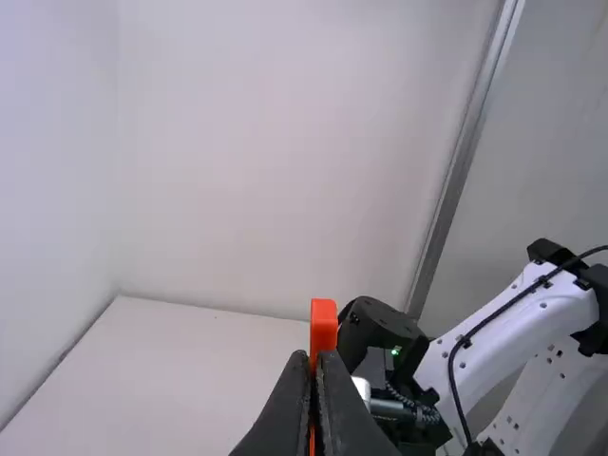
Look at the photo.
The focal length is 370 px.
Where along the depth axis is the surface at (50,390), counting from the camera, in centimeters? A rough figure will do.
I'd estimate 66 cm.
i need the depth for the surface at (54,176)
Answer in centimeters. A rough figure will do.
Looks like 64 cm.
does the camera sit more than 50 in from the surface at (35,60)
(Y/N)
N.
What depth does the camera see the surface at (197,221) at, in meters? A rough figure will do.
Roughly 0.92 m.
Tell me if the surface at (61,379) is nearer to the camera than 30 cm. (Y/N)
N.
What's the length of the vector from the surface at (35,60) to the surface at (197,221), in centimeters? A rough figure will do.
Somewhere around 46 cm.
